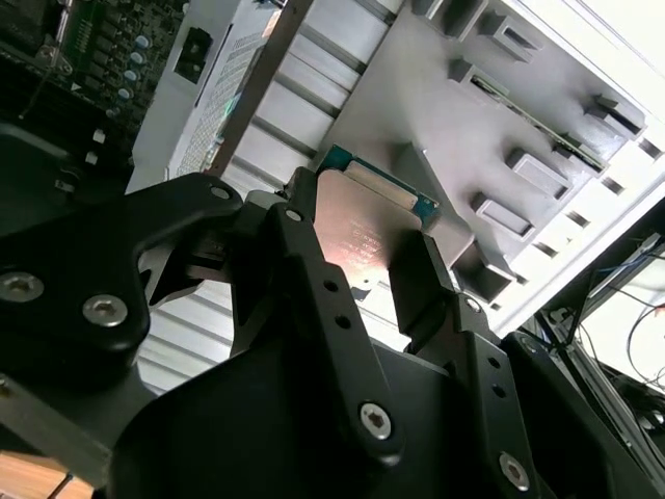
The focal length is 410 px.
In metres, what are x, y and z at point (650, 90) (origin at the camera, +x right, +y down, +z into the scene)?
(0.255, -0.125, 0.325)

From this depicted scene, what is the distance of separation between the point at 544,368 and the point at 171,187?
0.101 metres

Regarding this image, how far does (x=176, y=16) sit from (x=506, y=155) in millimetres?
276

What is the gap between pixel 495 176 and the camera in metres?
0.356

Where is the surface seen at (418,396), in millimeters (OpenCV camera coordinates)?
(17, 29, 80)

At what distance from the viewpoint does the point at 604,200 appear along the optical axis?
37.5 centimetres

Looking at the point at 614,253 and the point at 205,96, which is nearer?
the point at 205,96

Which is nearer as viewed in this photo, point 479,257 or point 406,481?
point 406,481

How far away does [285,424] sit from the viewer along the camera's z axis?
2.47 inches

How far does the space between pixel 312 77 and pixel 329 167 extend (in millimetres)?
213

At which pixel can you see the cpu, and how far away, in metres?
[360,213], 0.147 metres

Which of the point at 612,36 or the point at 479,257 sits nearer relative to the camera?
the point at 612,36

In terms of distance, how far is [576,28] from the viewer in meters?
0.302

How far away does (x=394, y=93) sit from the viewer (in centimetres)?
32.3

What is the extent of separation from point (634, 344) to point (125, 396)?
175.4 centimetres

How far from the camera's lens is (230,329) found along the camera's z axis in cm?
45.8

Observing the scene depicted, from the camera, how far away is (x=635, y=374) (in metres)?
1.486

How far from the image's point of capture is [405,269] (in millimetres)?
149
